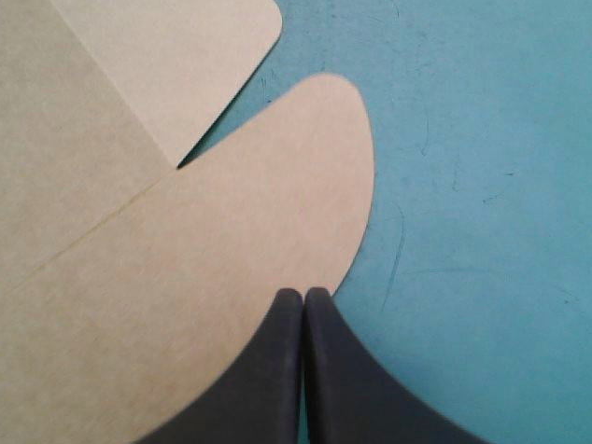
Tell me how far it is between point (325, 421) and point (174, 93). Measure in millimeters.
About 207mm.

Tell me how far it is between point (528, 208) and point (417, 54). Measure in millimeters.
About 98mm.

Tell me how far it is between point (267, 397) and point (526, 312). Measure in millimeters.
About 182mm.

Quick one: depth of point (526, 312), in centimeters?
About 22cm.

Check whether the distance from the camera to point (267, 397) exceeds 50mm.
Yes.

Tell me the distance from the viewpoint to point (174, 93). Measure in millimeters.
About 238mm.

